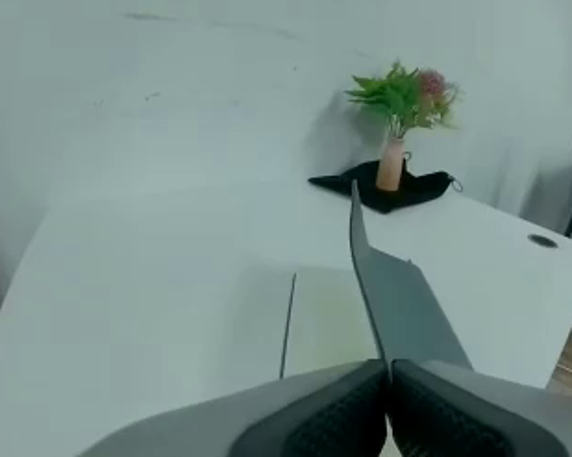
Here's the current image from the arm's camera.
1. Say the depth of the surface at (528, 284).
~0.276 m
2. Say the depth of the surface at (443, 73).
~0.706 m
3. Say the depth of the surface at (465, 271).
~0.313 m
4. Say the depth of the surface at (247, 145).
~0.567 m
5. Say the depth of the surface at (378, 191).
~0.588 m
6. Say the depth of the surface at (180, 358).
~0.213 m
